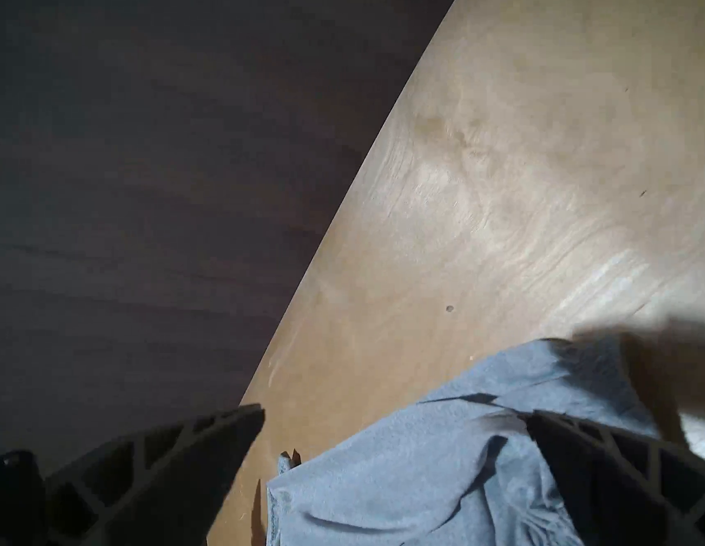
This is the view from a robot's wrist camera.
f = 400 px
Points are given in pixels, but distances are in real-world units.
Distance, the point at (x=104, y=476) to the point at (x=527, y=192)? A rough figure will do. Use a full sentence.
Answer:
From the point at (x=104, y=476) to the point at (x=527, y=192) it is 22 cm.
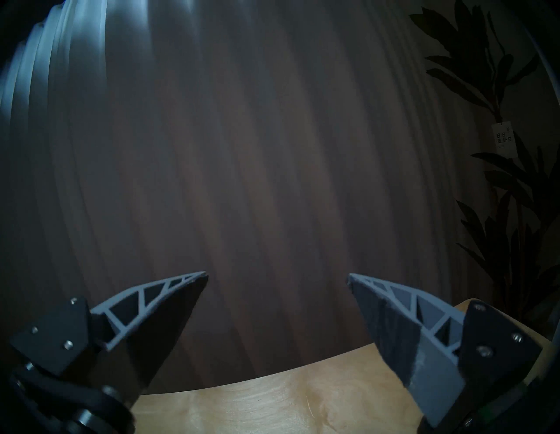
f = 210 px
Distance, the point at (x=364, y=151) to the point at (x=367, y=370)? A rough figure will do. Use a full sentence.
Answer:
From the point at (x=364, y=151) to the point at (x=367, y=370) it is 74 cm.
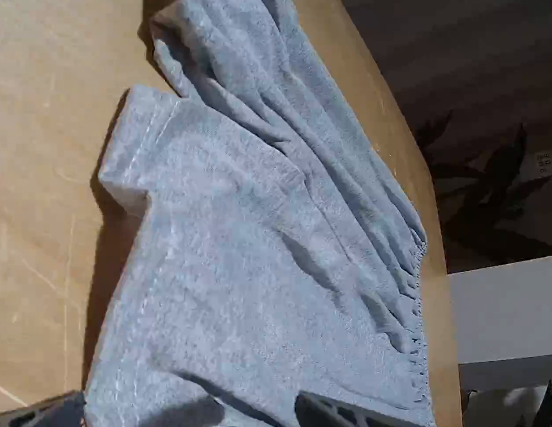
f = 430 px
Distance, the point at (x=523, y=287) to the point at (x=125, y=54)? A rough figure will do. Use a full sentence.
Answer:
From the point at (x=523, y=287) to the point at (x=125, y=54) it is 102 cm.
